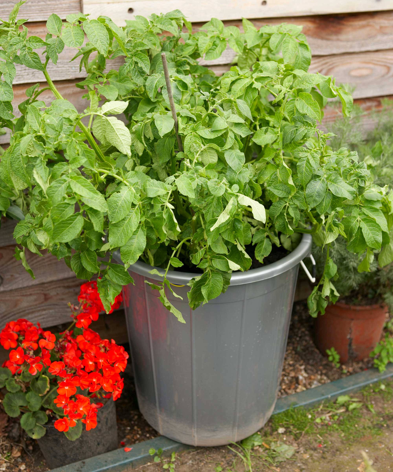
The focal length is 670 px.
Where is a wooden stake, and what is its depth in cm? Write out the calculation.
Pixel: (171, 99)
Opposite edges: (162, 52), (181, 151)
Apparent span = sqrt((181 - 162)^2 + (151 - 52)^2) = 101 px
Real span ≈ 20.8 cm
Distance = focal length * real span / apparent span = 670 * 20.8 / 101 = 138.0 cm
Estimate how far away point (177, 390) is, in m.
1.73
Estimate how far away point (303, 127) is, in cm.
143.2
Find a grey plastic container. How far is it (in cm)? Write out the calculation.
Pixel: (212, 352)
Opposite edges: (153, 427), (304, 234)
Apparent span = sqrt((304 - 153)^2 + (427 - 234)^2) = 245 px
Real span ≈ 61.0 cm
Distance = focal length * real span / apparent span = 670 * 61.0 / 245 = 166.8 cm
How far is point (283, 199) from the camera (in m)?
1.45
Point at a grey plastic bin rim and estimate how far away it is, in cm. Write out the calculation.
Pixel: (235, 275)
Opposite edges: (116, 259), (309, 254)
Apparent span = sqrt((309 - 116)^2 + (259 - 254)^2) = 193 px
Real span ≈ 44.1 cm
Distance = focal length * real span / apparent span = 670 * 44.1 / 193 = 153.1 cm
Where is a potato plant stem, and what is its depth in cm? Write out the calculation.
Pixel: (79, 123)
Opposite edges: (43, 65), (104, 159)
Apparent span = sqrt((104 - 43)^2 + (159 - 65)^2) = 112 px
Real span ≈ 23.2 cm
Distance = focal length * real span / apparent span = 670 * 23.2 / 112 = 138.8 cm
